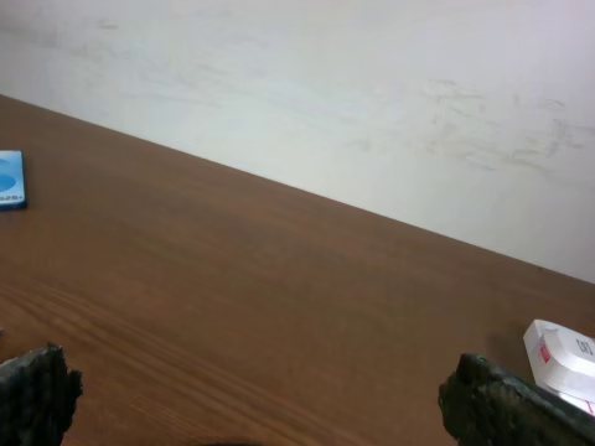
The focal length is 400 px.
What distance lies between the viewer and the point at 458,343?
0.408 meters

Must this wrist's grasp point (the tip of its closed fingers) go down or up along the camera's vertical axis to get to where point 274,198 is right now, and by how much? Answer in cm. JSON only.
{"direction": "up", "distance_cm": 7.1}

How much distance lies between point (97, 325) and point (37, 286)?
74mm

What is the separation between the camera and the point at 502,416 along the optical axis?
0.078 m

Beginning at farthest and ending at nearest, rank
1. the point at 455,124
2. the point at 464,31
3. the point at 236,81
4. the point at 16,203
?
the point at 236,81
the point at 455,124
the point at 464,31
the point at 16,203

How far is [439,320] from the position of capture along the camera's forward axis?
17.16 inches

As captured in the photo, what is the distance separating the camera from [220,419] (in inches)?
10.77

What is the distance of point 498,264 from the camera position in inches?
22.90

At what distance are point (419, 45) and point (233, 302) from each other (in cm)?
41.2

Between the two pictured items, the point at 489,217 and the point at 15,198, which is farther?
the point at 489,217

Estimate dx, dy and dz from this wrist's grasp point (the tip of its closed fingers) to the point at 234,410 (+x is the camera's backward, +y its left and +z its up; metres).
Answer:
(-0.187, 0.036, -0.099)

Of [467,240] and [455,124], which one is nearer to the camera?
[455,124]

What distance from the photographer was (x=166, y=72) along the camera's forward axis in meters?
0.644

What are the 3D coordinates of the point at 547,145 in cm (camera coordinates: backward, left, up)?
(-54.6, -32.3, 10.1)

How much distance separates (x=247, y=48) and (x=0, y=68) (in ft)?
1.673

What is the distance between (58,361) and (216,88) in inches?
23.89

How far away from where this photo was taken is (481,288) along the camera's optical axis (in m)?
0.514

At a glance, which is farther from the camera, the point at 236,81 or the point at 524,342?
the point at 236,81

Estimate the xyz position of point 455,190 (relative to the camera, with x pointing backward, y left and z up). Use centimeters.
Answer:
(-60.1, -22.7, 4.8)

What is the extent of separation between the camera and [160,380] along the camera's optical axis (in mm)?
287

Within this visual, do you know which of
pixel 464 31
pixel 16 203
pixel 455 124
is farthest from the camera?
pixel 455 124

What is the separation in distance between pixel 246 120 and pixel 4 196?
356 millimetres

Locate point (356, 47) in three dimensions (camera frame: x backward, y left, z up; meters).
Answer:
(-0.560, -0.080, 0.242)

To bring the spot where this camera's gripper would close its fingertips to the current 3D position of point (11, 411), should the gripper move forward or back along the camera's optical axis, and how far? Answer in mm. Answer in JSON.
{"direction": "back", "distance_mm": 25}

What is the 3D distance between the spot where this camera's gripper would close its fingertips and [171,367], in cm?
23.7

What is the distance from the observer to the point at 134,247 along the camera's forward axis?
1.384ft

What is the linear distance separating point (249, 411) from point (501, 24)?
520 millimetres
